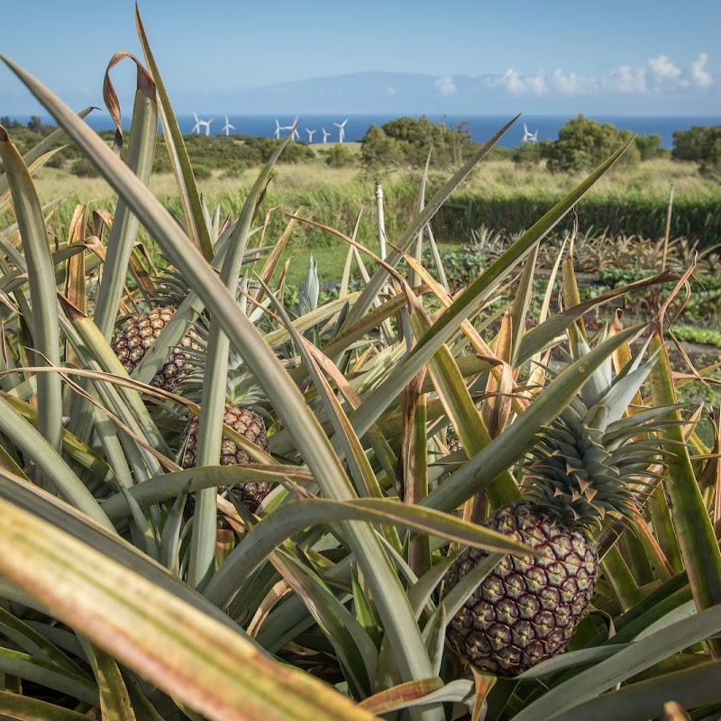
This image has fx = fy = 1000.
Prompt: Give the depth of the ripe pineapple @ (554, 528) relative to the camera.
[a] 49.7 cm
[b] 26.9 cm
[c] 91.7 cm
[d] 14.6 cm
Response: c

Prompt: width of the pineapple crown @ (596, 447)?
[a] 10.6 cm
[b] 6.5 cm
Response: a

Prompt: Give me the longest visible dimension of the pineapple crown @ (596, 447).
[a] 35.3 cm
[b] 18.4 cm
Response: b

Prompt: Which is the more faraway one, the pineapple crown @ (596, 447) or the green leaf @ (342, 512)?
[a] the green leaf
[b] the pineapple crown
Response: b

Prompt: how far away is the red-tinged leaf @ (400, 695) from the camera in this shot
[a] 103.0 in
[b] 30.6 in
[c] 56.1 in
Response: b

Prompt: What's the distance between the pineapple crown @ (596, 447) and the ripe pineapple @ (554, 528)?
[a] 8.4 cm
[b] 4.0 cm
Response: a

